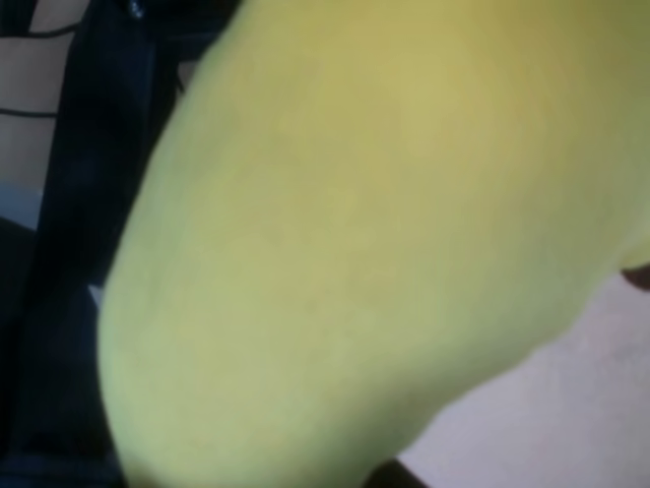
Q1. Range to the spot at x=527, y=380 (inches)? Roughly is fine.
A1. Approx. 12in

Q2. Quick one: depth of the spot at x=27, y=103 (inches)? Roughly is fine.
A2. Approx. 16in

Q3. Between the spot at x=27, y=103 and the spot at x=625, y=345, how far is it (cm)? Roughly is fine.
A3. Approx. 38cm

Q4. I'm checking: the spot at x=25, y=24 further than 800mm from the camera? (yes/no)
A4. No

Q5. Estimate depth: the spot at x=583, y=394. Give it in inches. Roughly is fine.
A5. Approx. 11in

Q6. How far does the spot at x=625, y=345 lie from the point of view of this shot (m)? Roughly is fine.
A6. Approx. 0.29m

